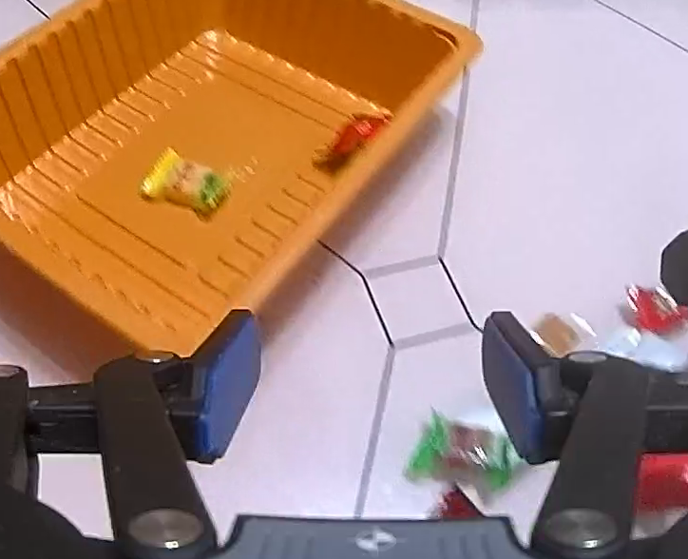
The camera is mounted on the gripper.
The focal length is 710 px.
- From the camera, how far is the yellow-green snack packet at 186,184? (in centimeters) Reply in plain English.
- The z-distance from the camera to the yellow-green snack packet at 186,184 is 37.7 cm.
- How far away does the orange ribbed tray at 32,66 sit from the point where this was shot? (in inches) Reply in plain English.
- Along the camera's viewing axis, the orange ribbed tray at 32,66 is 14.2 in out.
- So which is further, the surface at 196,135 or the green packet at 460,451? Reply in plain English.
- Of the surface at 196,135 and the green packet at 460,451, the one with the larger depth is the surface at 196,135.
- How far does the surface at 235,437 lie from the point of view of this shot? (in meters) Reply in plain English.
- The surface at 235,437 lies at roughly 0.313 m from the camera.
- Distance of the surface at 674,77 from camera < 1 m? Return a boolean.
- True
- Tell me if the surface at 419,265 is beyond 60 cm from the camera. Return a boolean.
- False
